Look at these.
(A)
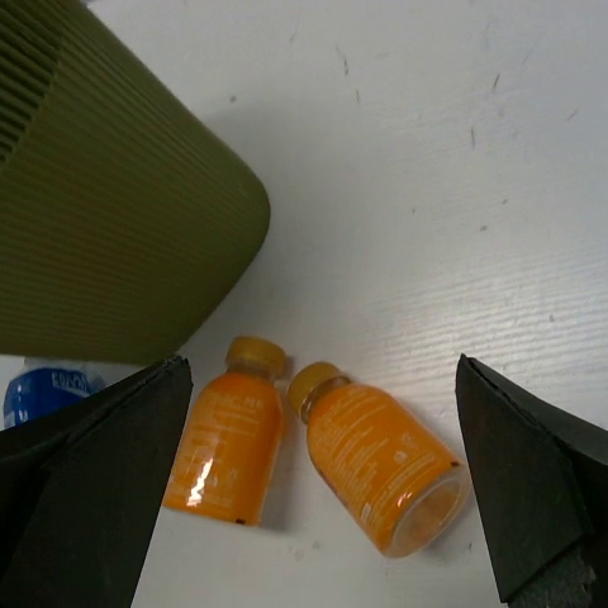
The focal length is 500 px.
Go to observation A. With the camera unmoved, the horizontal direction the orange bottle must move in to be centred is left.
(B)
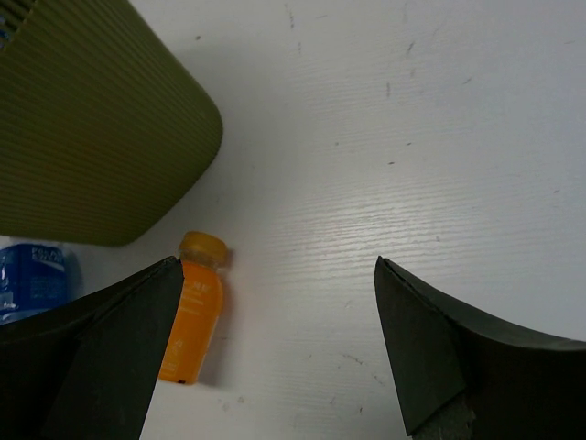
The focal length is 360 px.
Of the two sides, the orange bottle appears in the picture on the left.
